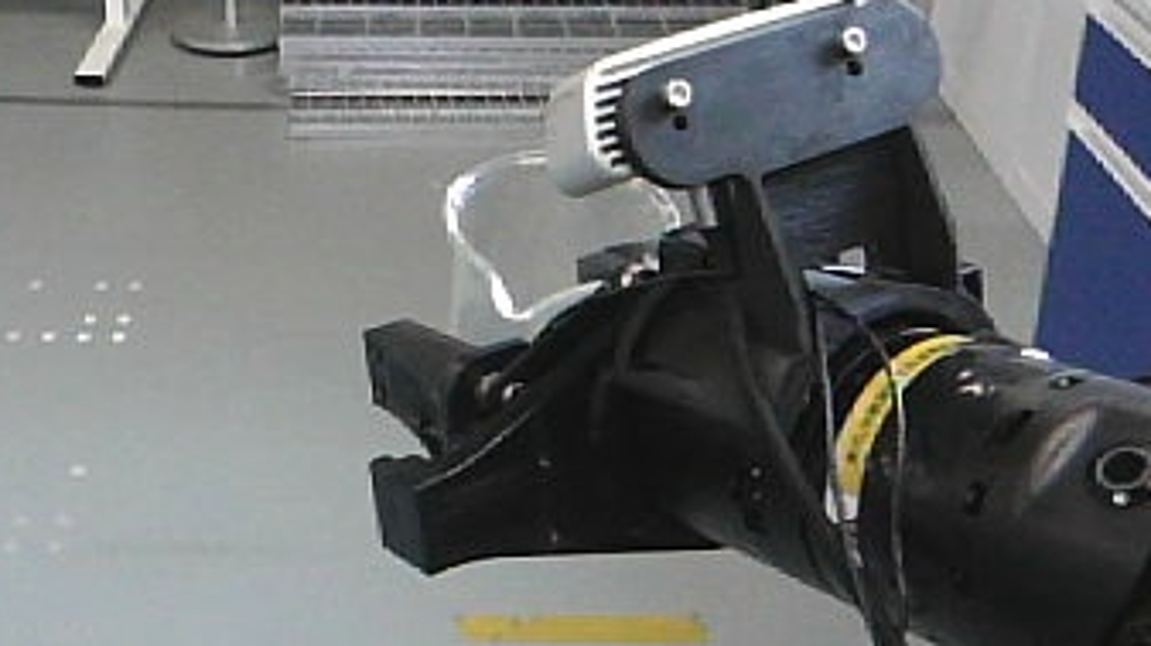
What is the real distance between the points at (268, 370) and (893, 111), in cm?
220.1
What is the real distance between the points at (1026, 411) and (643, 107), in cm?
8.5
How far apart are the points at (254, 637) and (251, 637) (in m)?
0.005
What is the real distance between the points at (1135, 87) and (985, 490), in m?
1.696
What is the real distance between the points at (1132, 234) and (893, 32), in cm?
164.8
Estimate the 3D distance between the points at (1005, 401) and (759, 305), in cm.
4.8
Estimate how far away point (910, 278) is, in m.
0.339
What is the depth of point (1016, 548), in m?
0.277
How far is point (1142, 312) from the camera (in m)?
1.817
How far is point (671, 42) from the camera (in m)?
0.319
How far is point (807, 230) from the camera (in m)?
0.327
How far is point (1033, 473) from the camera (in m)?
0.280
